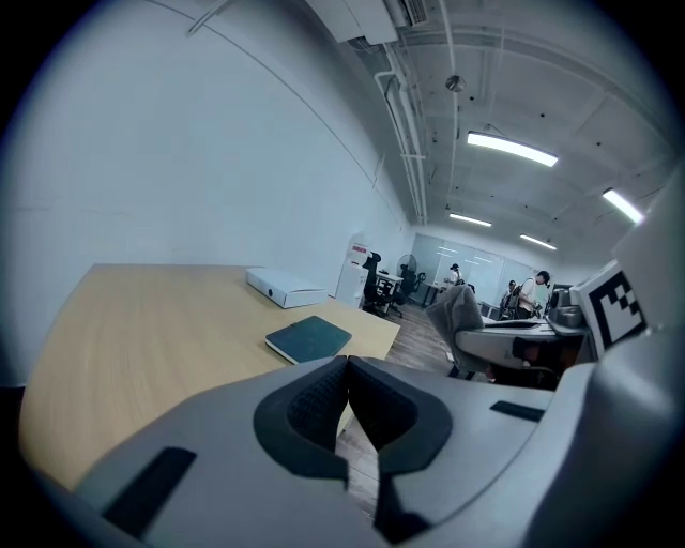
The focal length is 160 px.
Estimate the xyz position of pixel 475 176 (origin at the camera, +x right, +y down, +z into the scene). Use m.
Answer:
(3.212, -2.486, 2.995)

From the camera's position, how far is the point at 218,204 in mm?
789

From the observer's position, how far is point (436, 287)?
4710 mm

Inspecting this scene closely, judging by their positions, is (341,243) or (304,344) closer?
(304,344)

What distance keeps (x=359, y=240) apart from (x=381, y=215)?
110.4 cm

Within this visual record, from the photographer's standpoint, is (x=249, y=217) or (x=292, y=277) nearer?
(x=292, y=277)

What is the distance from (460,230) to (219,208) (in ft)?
20.014

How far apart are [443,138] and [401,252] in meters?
3.267

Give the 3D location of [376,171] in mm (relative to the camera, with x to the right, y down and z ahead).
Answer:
(500, -1733, 2394)

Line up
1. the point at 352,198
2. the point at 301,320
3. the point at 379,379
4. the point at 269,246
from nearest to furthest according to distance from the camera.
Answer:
the point at 379,379, the point at 301,320, the point at 269,246, the point at 352,198

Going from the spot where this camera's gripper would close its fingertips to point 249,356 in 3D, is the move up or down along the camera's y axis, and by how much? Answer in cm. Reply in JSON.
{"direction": "down", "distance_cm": 12.1}

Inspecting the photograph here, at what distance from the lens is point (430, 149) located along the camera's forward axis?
9.096 feet

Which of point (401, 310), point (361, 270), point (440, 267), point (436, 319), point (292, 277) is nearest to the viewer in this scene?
point (436, 319)

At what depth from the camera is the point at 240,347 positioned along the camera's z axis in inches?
12.37

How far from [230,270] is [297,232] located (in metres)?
0.730

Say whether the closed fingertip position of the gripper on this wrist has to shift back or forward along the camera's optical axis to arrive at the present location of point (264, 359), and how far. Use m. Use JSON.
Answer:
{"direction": "forward", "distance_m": 0.199}

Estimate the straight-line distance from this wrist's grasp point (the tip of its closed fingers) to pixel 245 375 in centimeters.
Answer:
27.6

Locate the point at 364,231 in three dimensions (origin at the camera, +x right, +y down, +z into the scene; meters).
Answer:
(0.302, -0.730, 2.594)

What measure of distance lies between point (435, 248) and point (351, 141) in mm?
4449

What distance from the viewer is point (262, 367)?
11.17 inches

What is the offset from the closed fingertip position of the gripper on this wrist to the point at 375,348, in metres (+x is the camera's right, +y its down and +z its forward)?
(0.083, 0.173, 0.369)

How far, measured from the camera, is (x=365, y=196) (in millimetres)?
2328

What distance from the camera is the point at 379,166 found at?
243.0 centimetres

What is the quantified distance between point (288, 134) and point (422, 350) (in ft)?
10.238

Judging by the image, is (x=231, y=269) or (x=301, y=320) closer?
(x=301, y=320)

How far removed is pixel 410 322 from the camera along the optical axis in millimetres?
3399

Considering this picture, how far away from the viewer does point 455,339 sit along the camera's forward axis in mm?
153
